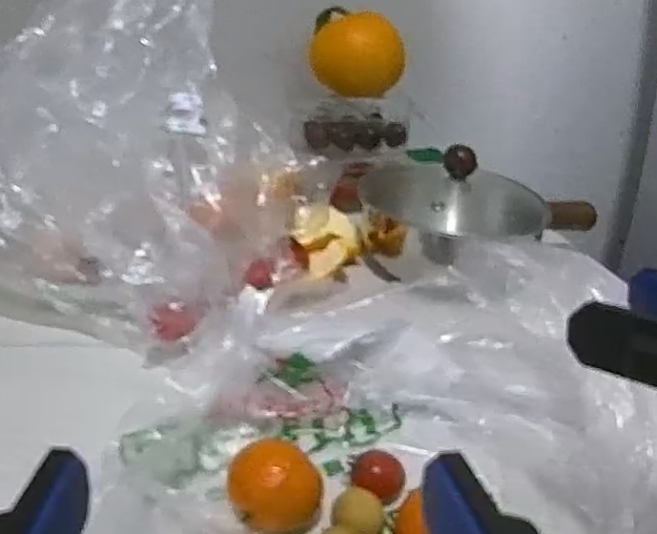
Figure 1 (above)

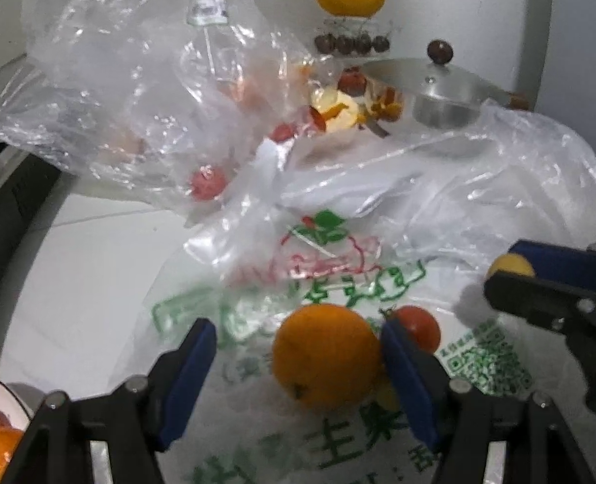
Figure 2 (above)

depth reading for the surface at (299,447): 10.8 centimetres
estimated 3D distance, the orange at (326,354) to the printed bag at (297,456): 5.2 centimetres
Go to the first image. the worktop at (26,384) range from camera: 33.8 centimetres
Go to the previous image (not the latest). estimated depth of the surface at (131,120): 35.2 centimetres
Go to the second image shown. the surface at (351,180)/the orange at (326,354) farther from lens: the surface at (351,180)
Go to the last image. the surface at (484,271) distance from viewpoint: 16.3 centimetres
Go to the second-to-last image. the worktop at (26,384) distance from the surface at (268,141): 29.5 centimetres
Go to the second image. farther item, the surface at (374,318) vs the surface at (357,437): the surface at (374,318)
